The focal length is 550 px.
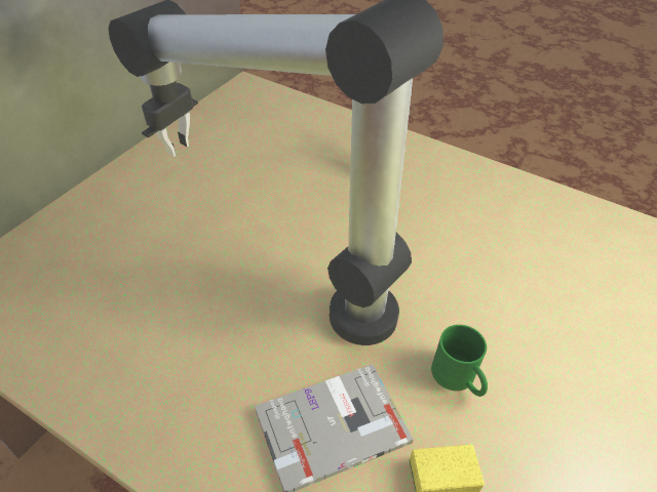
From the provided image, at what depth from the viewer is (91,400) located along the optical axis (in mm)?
897

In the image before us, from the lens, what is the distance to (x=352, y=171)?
2.526 feet

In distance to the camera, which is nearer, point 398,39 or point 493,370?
point 398,39

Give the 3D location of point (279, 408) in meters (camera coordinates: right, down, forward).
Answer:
(-0.078, 0.260, 0.883)

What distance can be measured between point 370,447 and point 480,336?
25.2 cm

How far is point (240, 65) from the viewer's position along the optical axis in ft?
2.608

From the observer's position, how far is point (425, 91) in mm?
2795

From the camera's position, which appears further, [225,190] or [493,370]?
[225,190]

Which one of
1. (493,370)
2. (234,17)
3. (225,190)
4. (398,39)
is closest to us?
(398,39)

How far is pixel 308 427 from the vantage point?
86.2 cm

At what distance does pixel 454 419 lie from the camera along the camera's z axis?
89.4 centimetres

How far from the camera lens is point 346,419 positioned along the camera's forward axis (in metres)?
0.874

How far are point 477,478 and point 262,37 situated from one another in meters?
0.685

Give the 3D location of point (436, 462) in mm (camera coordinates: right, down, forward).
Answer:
(158, 317, 808)

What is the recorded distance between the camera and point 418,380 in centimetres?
94.1

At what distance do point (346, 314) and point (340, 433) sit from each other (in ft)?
0.703

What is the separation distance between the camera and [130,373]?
93.3 cm

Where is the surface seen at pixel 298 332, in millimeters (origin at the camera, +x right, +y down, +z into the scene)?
(-55, 157, 1001)

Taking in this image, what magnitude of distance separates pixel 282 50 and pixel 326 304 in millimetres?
496

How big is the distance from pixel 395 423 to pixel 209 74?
1.075 metres

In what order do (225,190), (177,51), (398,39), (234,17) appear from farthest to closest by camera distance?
(225,190) → (177,51) → (234,17) → (398,39)

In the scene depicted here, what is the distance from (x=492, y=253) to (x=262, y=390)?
0.555 metres

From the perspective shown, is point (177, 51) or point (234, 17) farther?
point (177, 51)
